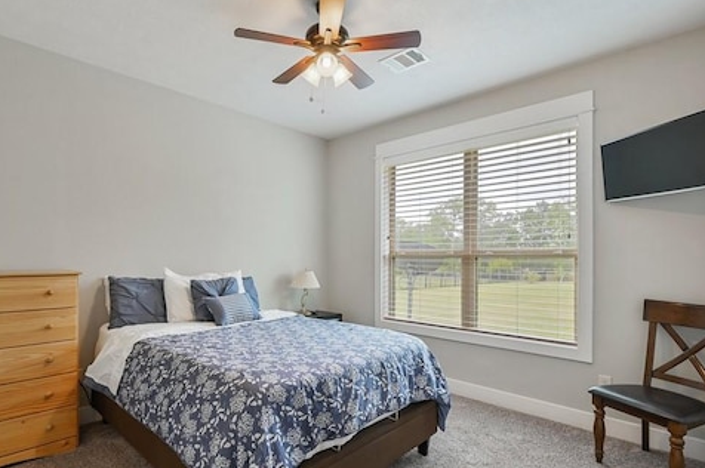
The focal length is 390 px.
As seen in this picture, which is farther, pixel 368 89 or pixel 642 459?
pixel 368 89

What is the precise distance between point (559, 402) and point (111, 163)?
4.02 m

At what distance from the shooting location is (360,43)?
216cm

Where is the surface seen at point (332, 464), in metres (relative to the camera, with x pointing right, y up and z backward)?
(-0.10, -1.10, -1.78)

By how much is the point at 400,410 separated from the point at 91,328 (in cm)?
241

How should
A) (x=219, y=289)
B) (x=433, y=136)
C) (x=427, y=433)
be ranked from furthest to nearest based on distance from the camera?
1. (x=433, y=136)
2. (x=219, y=289)
3. (x=427, y=433)

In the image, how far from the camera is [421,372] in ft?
7.97

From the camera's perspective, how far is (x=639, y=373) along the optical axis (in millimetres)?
2839

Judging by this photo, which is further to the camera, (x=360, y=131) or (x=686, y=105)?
(x=360, y=131)

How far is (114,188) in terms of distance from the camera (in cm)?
303

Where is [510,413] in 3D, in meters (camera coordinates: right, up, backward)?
(1.28, -1.49, -3.24)

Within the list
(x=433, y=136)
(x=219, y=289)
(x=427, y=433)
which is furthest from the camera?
(x=433, y=136)

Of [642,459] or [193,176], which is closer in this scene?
[642,459]

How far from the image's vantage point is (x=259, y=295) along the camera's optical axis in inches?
161

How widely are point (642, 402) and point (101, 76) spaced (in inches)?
168

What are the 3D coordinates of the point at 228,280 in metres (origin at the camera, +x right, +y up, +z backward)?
(-1.09, -0.42, -3.31)

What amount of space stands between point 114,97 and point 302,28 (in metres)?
1.67

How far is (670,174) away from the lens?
104 inches

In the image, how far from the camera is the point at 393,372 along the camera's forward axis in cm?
219

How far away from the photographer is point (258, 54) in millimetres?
2889

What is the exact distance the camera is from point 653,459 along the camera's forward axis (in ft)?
8.32

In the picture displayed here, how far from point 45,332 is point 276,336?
57.4 inches

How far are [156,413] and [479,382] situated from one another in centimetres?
276
